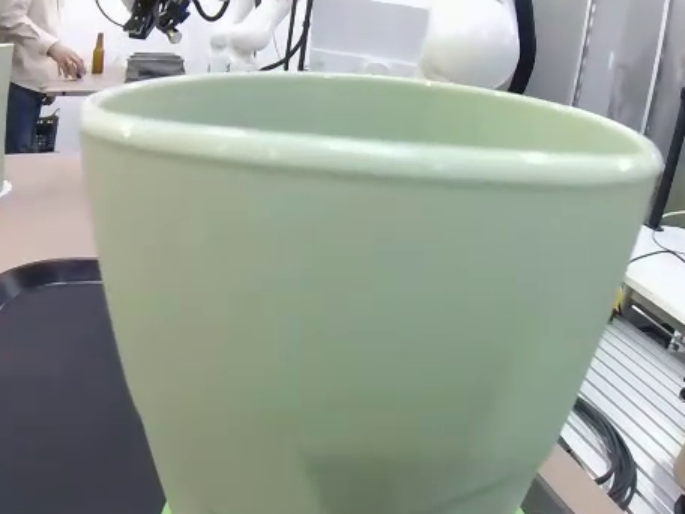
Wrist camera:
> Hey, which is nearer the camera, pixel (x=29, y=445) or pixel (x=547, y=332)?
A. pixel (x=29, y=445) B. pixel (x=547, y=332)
B.
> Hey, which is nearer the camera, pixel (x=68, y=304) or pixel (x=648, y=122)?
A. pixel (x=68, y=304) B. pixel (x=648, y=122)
A.
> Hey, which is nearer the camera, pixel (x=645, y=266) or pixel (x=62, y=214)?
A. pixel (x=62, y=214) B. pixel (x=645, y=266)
A.
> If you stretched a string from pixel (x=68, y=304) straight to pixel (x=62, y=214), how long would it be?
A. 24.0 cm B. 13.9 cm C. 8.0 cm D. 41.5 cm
A.
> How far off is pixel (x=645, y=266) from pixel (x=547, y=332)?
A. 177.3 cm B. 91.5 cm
B.
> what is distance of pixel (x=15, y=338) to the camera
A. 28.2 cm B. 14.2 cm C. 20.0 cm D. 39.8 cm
A.
